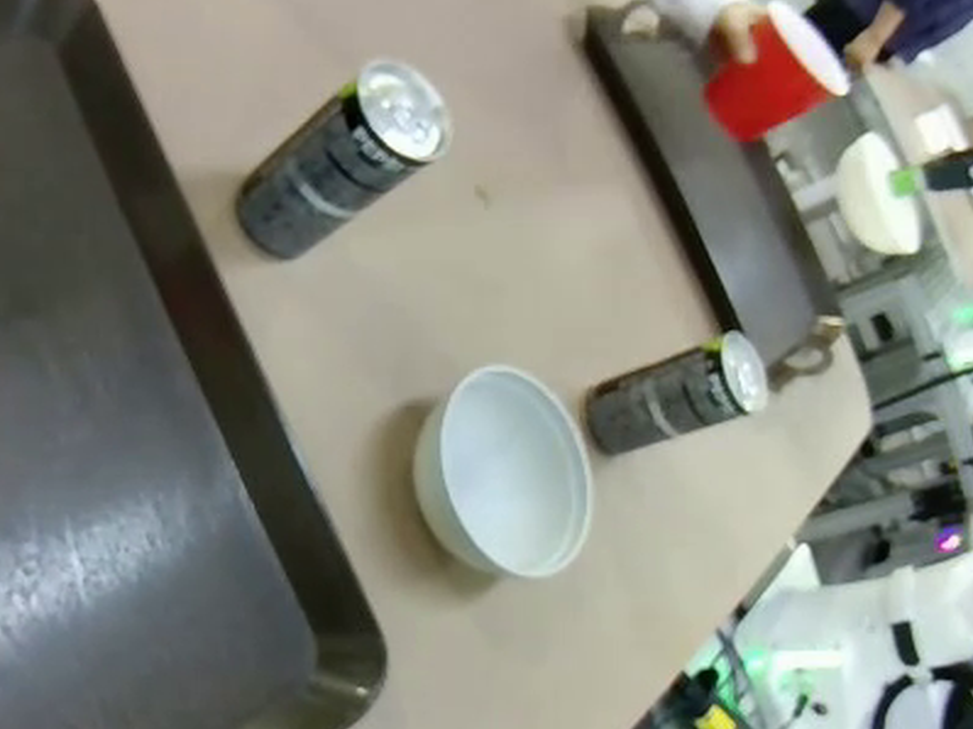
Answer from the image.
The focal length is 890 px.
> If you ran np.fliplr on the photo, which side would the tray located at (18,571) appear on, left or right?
Right
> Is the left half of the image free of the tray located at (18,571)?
No
